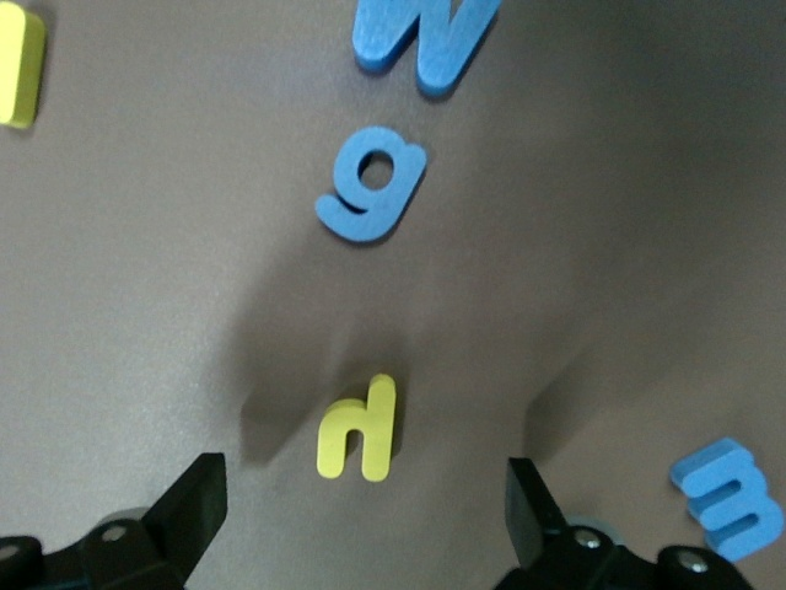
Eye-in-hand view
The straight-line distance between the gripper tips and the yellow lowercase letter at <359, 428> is 2.8 cm.
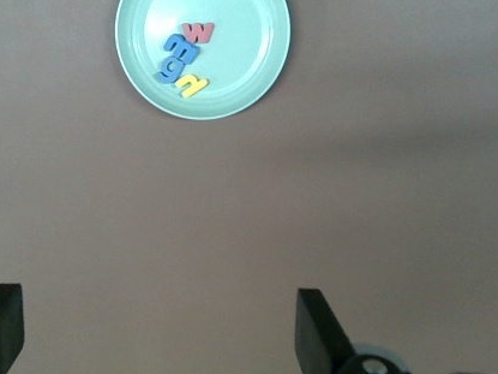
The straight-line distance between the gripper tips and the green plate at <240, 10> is 43.4 cm.
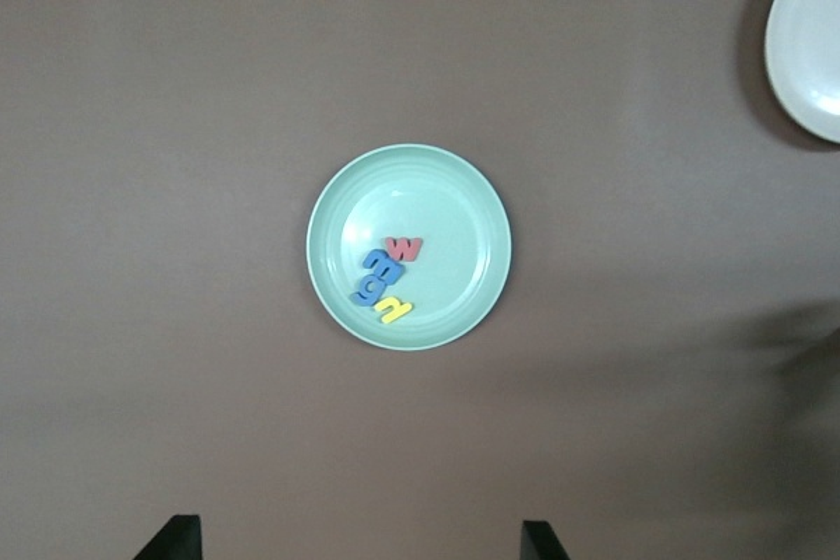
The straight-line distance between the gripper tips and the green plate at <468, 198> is 42.8 cm.
